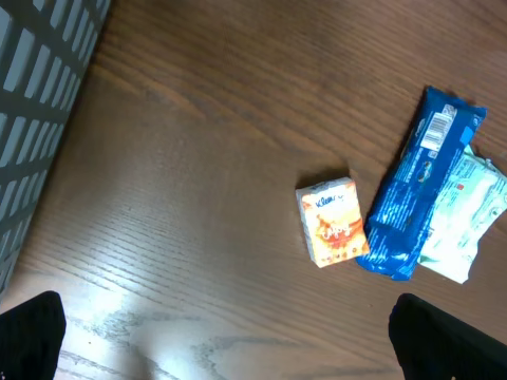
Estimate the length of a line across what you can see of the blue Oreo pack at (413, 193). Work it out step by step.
Real size ≈ 18.5 cm
Edges: (377, 271), (458, 98)
Apparent size = √((458 - 377)² + (271 - 98)²) = 191 px
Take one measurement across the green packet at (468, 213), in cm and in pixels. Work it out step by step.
Real size ≈ 11.5 cm
Edges: (434, 270), (496, 169)
Apparent size = √((496 - 434)² + (270 - 169)²) = 119 px
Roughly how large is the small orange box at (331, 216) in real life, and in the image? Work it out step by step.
Real size ≈ 7.4 cm
Edges: (324, 183), (341, 260)
Apparent size = √((341 - 324)² + (260 - 183)²) = 79 px
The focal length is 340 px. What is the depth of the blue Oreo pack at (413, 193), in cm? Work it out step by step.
Distance = focal length × real size / apparent size = 340 × 18.5 / 191 = 32.9 cm
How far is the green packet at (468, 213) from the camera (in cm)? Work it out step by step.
Distance = focal length × real size / apparent size = 340 × 11.5 / 119 = 32.9 cm
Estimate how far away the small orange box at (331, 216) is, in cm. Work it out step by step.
Distance = focal length × real size / apparent size = 340 × 7.4 / 79 = 31.8 cm
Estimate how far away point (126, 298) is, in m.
0.33
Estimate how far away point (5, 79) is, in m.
0.15
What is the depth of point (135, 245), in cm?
32.2
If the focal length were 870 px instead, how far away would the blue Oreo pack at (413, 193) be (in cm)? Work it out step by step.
Distance = focal length × real size / apparent size = 870 × 18.5 / 191 = 84.3 cm
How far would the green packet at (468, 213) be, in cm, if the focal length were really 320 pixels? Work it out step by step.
Distance = focal length × real size / apparent size = 320 × 11.5 / 119 = 30.9 cm
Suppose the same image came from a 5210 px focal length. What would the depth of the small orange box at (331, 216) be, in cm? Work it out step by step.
Distance = focal length × real size / apparent size = 5210 × 7.4 / 79 = 488.0 cm
